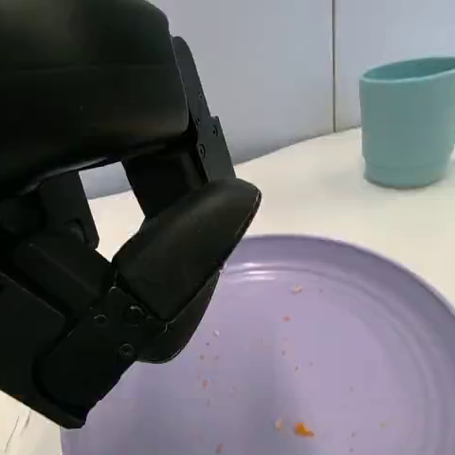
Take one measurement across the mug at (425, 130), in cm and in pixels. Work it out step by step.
True size ≈ 10.9 cm
Edges: (425, 58), (425, 184)
Size in pixels = 184 − 58 = 126 px
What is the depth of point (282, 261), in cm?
26.2
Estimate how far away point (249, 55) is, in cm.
40.7
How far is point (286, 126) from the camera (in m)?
0.46
